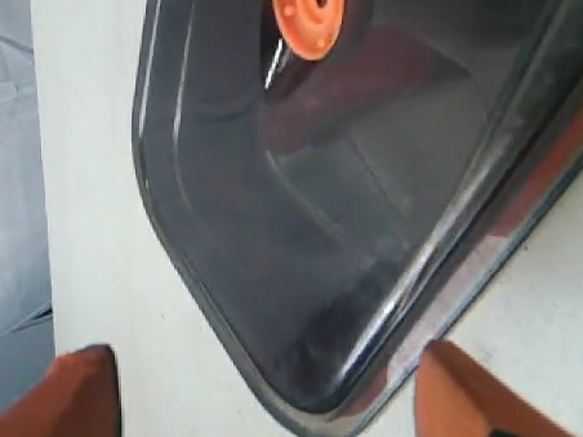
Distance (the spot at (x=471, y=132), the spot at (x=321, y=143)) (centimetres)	8
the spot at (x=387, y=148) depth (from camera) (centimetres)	25
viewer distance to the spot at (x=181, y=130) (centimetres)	28
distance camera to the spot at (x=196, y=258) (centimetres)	27
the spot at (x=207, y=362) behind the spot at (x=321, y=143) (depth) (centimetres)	14
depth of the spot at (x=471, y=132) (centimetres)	22
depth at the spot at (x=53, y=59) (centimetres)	52
